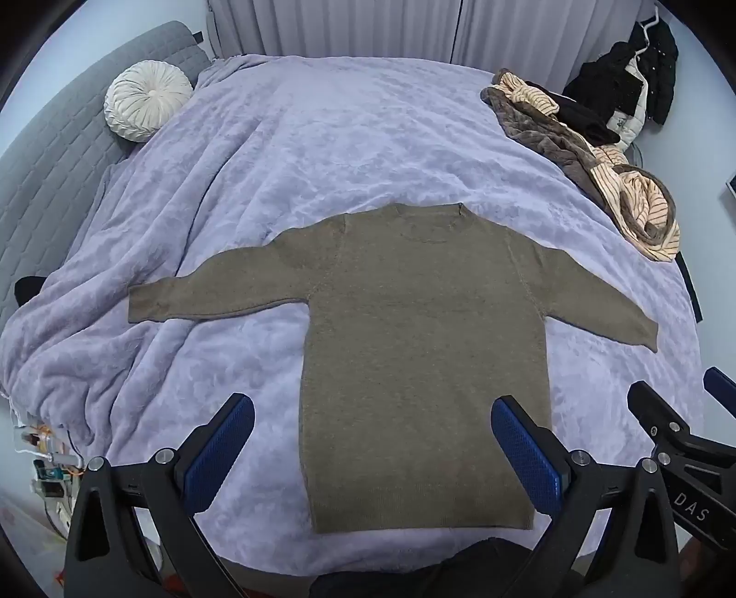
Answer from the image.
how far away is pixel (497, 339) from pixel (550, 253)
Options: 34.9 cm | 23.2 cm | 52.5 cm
23.2 cm
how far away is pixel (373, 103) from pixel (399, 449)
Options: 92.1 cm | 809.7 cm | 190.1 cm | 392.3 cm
92.1 cm
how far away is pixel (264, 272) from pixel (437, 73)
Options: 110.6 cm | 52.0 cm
110.6 cm
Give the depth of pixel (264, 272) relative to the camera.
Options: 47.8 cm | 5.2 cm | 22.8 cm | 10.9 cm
47.8 cm
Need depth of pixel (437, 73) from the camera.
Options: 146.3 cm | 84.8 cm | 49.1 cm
84.8 cm
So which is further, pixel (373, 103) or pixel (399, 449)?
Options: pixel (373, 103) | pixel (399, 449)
pixel (373, 103)
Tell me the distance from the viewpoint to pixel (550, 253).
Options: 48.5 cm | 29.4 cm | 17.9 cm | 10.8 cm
48.5 cm
